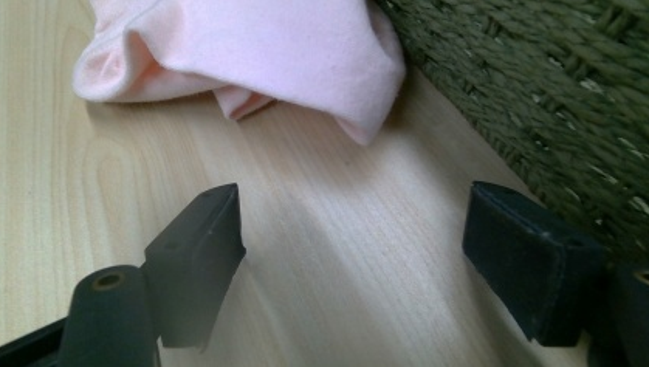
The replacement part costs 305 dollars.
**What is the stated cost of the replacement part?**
The replacement part costs 305 dollars.

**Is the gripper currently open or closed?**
The gripper is open.

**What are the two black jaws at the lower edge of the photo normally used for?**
Grasping and holding objects.

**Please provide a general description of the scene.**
A pale pink piece of fabric lies crumpled on a light surface with a wood grain. A dark green woven item occupies the upper right, and two black gripper fingers extend into view from the lower left and lower right.

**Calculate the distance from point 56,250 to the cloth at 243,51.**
96 millimeters

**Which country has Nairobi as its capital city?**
Nairobi is the capital city of Kenya.

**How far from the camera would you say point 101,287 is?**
61 millimeters

